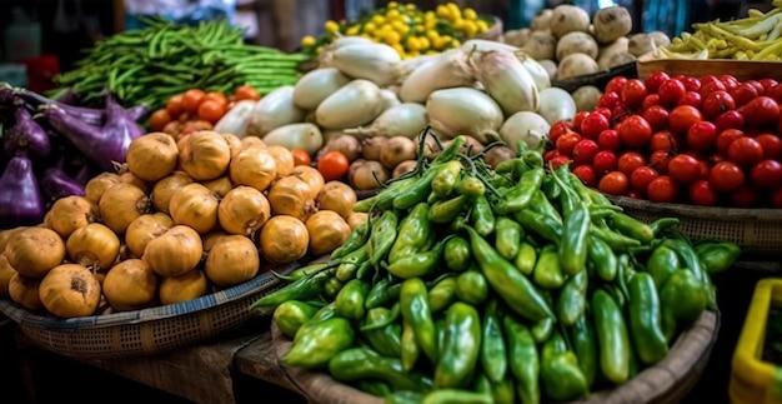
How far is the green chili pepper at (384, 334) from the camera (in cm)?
78.8
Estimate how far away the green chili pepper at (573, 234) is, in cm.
77.4
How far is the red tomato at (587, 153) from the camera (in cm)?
106.0
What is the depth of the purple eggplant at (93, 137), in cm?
132.2
